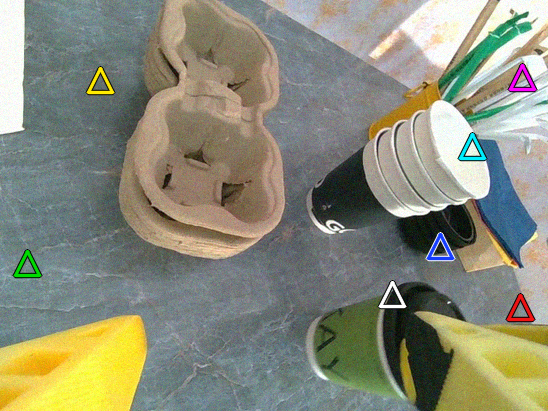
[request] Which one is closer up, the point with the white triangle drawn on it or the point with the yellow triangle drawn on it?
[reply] The point with the white triangle drawn on it
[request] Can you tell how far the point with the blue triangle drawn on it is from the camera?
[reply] About 0.435 m
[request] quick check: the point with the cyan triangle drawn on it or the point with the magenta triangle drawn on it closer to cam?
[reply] The point with the cyan triangle drawn on it
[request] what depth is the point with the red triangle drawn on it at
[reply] About 0.609 m
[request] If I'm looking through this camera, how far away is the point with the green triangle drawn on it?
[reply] About 0.214 m
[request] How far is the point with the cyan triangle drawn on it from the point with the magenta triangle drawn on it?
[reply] About 0.170 m
